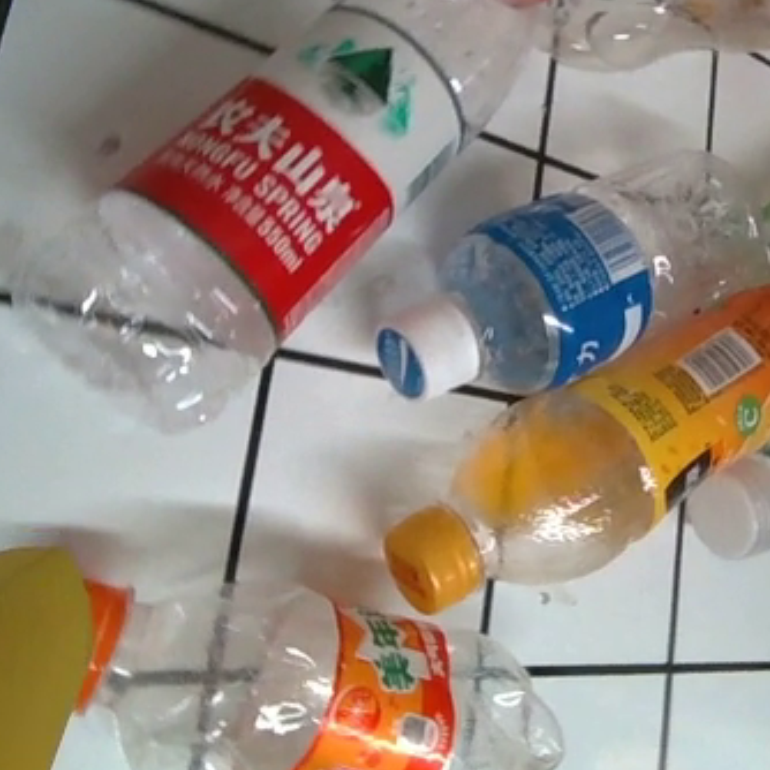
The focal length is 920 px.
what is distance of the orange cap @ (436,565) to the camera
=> It's roughly 27.5 centimetres from the lens.
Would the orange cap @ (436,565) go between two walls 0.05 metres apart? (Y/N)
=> Y.
